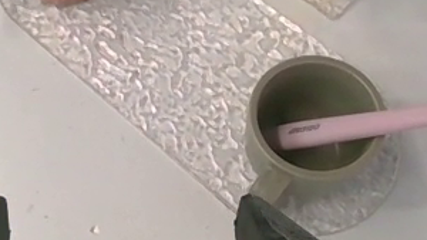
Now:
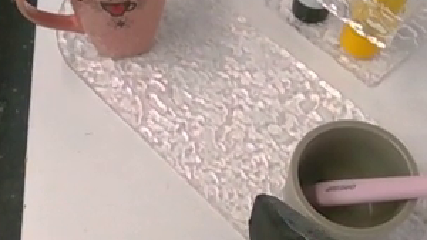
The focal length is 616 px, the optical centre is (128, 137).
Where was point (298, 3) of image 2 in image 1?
out of view
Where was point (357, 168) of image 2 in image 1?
[321, 106]
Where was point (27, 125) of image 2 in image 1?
out of view
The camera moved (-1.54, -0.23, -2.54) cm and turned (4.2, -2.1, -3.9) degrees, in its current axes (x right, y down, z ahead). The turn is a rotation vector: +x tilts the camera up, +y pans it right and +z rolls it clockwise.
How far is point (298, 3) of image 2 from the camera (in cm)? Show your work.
Match in image 1: out of view, so can't triangulate
Depth ≈ 42.7 cm
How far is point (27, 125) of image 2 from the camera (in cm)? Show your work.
Match in image 1: out of view, so can't triangulate
Depth ≈ 41.6 cm
